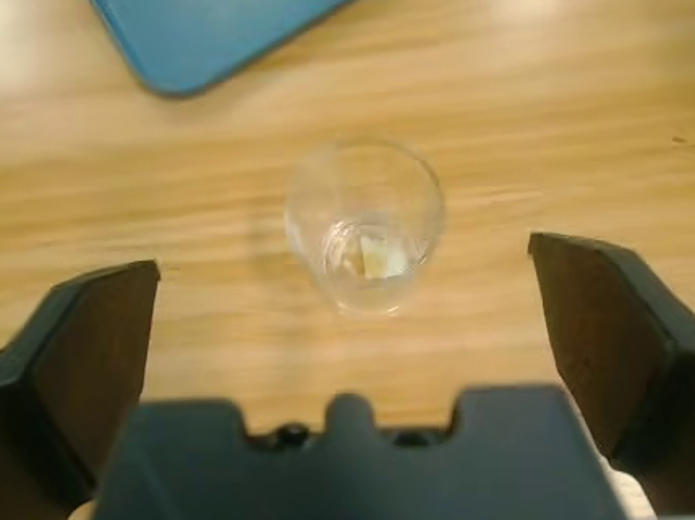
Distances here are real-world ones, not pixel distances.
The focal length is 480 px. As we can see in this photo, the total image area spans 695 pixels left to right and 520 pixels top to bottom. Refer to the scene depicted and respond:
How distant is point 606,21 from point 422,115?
0.138 m

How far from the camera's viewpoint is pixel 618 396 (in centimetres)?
8.4

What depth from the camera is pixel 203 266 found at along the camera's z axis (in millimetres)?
307

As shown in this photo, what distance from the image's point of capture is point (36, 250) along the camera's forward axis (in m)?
0.323

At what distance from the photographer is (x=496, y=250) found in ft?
0.956

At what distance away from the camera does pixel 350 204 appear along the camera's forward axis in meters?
0.302

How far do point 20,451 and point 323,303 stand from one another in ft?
0.730

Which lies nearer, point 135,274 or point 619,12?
point 135,274

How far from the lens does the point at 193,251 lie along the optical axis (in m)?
0.311

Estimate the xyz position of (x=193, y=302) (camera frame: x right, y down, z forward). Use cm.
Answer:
(-9.7, 2.7, 30.1)

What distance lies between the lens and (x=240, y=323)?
0.294 m

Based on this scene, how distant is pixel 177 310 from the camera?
0.301 metres

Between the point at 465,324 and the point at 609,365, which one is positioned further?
the point at 465,324

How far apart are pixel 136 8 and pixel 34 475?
382 mm

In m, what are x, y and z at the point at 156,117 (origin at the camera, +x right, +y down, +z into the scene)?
(-0.133, -0.099, 0.343)

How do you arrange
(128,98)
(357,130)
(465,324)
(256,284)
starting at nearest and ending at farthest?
(465,324) → (256,284) → (357,130) → (128,98)

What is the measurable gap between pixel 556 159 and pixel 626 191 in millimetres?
45

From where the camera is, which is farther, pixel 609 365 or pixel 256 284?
pixel 256 284

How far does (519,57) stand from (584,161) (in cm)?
8.3

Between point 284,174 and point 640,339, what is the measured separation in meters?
0.267

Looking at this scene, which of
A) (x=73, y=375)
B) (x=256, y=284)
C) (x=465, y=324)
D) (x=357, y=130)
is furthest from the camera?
(x=357, y=130)

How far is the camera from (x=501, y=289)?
0.284 m

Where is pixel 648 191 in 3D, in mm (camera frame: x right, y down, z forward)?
(181, -41, 292)
